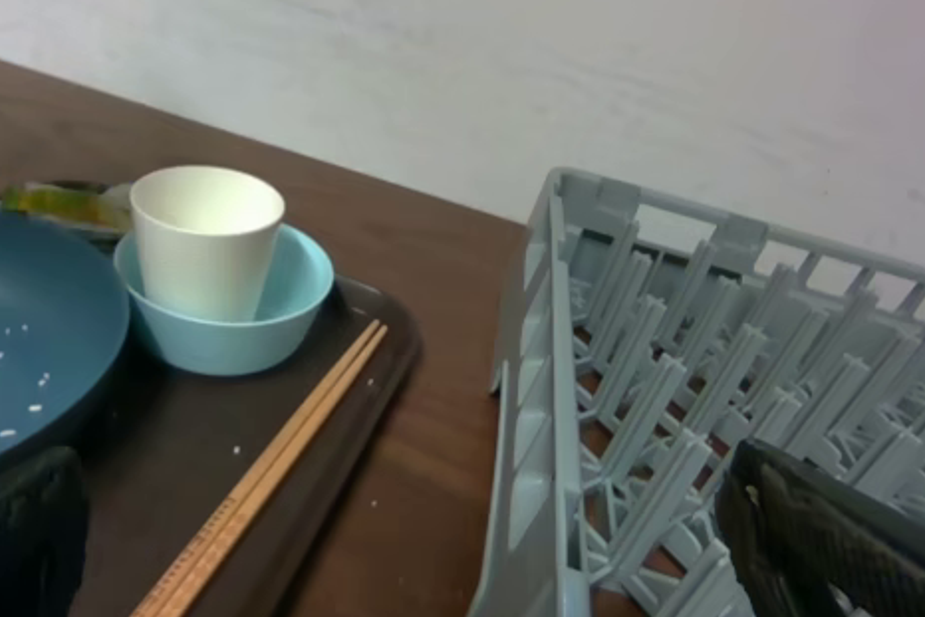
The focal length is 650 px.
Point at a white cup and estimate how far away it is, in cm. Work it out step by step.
Location: (207, 209)
Edge pixels: (207, 167), (207, 318)
Size in the image = 318 − 167 = 151 px
Actual size ≈ 8.3 cm
Distance = focal length × actual size / size in the image = 650 × 8.3 / 151 = 35.7 cm
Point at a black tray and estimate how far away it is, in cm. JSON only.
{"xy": [167, 429], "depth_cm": 30.8}
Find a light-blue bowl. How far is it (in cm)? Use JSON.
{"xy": [203, 346], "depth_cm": 32.9}
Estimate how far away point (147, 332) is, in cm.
33.1
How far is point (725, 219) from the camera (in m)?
0.468
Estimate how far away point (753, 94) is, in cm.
52.3
